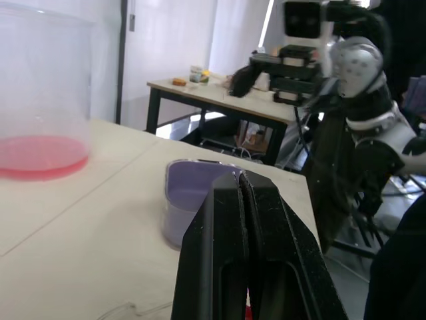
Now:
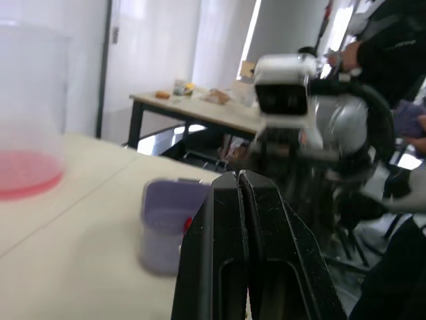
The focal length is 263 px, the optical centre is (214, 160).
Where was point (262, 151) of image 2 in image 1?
moved
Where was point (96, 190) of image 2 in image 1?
[120, 172]
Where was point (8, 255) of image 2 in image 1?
[46, 228]
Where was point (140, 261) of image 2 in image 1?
[164, 235]
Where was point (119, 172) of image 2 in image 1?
[140, 155]
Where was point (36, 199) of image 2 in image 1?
[66, 179]
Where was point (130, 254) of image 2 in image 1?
[155, 229]
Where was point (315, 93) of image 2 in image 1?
moved
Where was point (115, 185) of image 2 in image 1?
[137, 167]
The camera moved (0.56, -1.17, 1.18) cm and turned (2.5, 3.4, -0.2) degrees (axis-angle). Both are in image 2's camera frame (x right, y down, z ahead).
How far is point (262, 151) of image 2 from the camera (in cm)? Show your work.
Match in image 1: it moved, so can't triangulate
Depth by eye ≈ 22.7 cm
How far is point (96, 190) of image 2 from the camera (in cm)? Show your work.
Match in image 1: (120, 172)
Lens distortion: small
Corrected for the turn = (120, 172) rotated by (-2.5, -3.4, 0.2) degrees = (102, 184)
Parallax in x = 102 − 96 = 6 px, too small to triangulate
Depth by eye ≈ 49.1 cm
